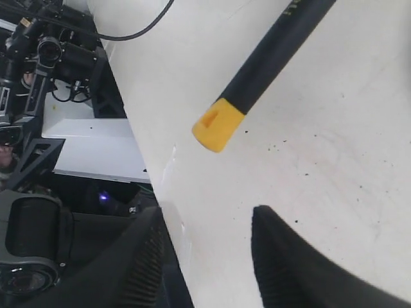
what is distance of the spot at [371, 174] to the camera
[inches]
8.4 in
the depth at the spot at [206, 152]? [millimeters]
382 mm
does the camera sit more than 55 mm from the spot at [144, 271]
yes
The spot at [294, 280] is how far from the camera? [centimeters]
7.2 cm
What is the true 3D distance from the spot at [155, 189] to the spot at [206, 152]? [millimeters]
129 mm
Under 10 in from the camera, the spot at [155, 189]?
no
